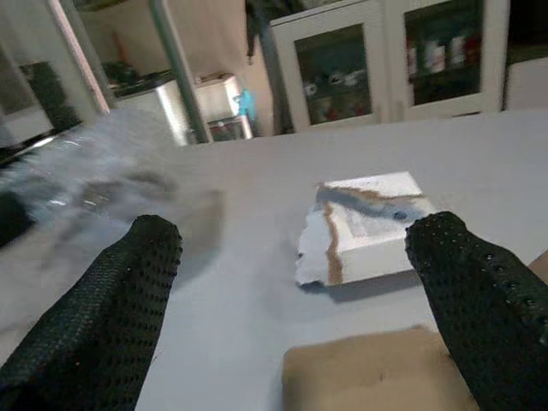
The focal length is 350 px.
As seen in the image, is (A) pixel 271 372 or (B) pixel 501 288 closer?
(B) pixel 501 288

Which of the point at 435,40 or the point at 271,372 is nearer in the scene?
the point at 271,372

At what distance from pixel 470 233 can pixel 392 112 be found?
1.101 metres

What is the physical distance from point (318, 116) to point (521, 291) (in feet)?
3.819

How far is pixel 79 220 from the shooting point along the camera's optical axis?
0.772ft

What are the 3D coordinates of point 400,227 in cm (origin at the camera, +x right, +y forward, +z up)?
(7.9, 21.5, -1.6)

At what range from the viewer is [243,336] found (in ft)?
0.702

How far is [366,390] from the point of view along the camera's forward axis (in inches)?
6.62

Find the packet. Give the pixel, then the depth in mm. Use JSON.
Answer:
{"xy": [367, 227], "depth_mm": 218}

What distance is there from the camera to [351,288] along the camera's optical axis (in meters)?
0.232

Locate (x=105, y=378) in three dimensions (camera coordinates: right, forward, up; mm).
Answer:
(-29, 60, -31)

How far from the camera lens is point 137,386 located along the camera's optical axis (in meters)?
0.071

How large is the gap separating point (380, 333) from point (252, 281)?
0.330 ft

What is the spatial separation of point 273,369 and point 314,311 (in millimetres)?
47

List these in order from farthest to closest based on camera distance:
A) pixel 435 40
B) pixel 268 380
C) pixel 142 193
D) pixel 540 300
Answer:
pixel 435 40, pixel 142 193, pixel 268 380, pixel 540 300

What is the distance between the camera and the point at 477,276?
6.9 cm

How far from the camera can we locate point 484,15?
0.928 m

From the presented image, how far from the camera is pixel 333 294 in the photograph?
231mm
